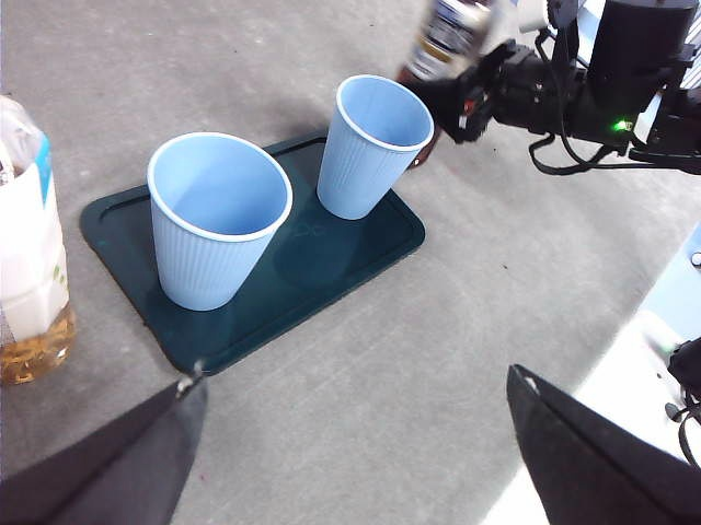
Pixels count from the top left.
[request] Which side should the gripper move toward to increase its distance from the bottle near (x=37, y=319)?
[reply] Right.
[request] Which direction, right or left, would a robot push the bottle to get it to the tray near (x=320, y=256)?
[reply] Right.
[request] The bottle is where the tray near (x=320, y=256) needs to go. Does it have to move closer to the camera or farther from the camera?
[reply] Closer.
